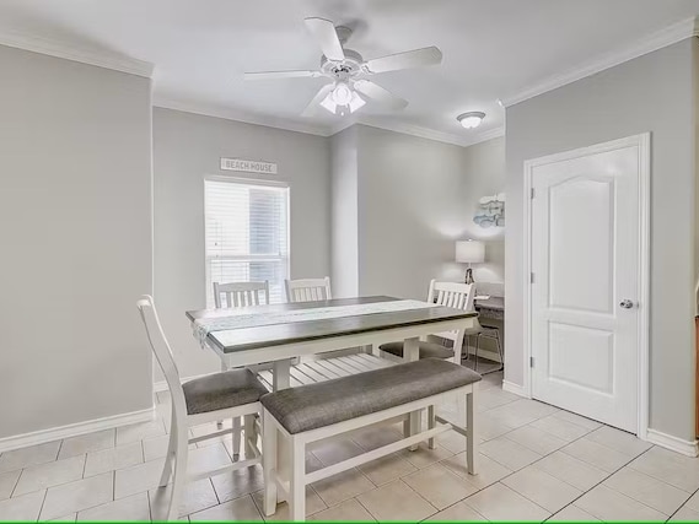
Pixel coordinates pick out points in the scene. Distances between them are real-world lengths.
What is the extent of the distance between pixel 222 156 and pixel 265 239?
0.94m

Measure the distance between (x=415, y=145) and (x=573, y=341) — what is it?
2.61 meters

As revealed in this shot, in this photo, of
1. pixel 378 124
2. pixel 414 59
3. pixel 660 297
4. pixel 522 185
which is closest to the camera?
pixel 414 59

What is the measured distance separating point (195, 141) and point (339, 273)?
1971 millimetres

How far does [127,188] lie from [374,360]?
219 centimetres

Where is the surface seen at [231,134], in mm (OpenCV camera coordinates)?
(-1182, -1277, 3884)

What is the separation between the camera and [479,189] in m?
4.74

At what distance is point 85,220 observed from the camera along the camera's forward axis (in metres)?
2.70

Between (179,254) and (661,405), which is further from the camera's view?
(179,254)

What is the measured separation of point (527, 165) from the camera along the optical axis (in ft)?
10.9

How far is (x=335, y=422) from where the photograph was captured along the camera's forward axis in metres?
1.78

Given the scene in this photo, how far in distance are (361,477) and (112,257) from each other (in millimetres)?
2258

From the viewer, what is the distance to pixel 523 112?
3375 mm

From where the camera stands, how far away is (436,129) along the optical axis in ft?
14.7

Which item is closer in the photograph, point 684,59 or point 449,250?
point 684,59

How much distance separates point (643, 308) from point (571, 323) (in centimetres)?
51

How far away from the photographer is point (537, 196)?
326cm

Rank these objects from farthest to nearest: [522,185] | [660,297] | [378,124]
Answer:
[378,124]
[522,185]
[660,297]

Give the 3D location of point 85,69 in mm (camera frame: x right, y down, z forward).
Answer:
(-1839, -1341, 2684)

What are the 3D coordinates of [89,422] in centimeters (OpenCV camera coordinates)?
(-183, 113, 271)

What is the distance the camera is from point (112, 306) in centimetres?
279

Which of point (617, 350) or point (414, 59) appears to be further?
point (617, 350)

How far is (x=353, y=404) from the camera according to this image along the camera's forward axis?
1847 millimetres
